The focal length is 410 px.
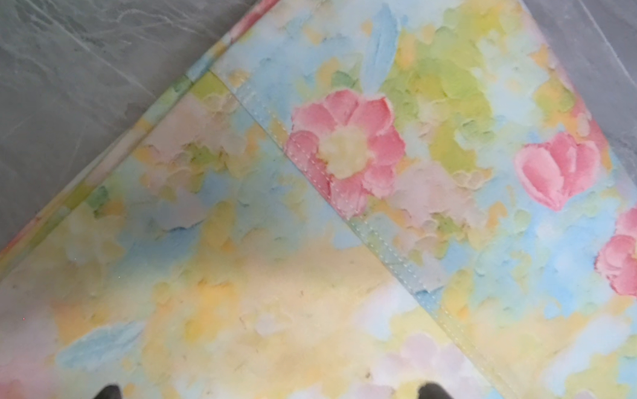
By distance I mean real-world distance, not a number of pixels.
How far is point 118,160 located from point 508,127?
0.15 meters

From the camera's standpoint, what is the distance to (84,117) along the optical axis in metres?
0.14

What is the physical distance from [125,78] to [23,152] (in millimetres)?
43

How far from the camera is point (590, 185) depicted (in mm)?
182

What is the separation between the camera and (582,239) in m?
0.18

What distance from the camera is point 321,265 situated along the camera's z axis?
15.6 cm

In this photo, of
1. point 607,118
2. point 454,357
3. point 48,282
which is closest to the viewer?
point 48,282

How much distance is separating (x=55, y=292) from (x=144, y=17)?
9.8 centimetres

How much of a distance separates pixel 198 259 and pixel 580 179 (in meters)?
0.16

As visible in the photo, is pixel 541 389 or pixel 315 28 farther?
pixel 541 389

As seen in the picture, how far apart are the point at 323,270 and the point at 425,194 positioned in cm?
4.9

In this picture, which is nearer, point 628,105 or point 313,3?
point 313,3

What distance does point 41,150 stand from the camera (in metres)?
0.13

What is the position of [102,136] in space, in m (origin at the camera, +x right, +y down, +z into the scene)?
(-0.079, -0.021, 0.139)

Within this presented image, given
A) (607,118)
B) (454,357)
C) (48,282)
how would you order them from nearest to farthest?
(48,282) → (454,357) → (607,118)

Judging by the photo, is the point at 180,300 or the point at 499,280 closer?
the point at 180,300

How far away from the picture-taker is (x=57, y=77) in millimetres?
133

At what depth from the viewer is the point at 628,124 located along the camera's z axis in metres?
0.22

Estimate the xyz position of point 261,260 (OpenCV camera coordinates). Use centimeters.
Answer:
(-2.2, 2.1, 15.0)

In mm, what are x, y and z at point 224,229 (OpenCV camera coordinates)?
(-35, 10, 147)

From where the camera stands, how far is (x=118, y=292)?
0.455 ft

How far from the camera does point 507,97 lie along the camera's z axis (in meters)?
0.17

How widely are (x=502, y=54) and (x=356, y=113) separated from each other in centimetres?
6.2
